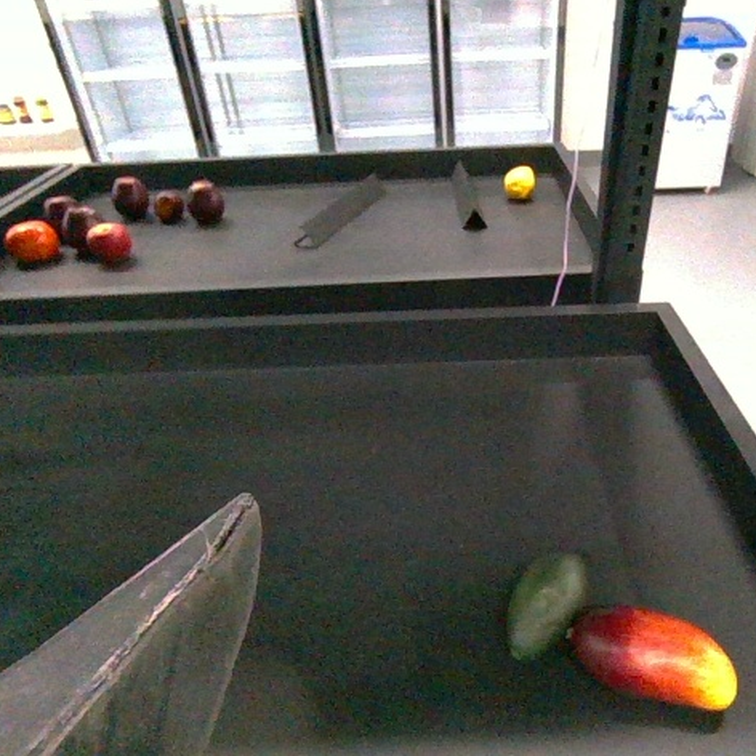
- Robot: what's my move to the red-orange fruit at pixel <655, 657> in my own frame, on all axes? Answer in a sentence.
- Measured from the fingertips in the gripper frame, the red-orange fruit at pixel <655, 657> lies 12.5 centimeters to the right, 33.1 centimeters down and 21.9 centimeters forward.
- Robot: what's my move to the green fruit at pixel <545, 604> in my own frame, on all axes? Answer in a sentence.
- Measured from the fingertips in the gripper frame, the green fruit at pixel <545, 604> lies 5.0 centimeters to the right, 33.0 centimeters down and 26.5 centimeters forward.
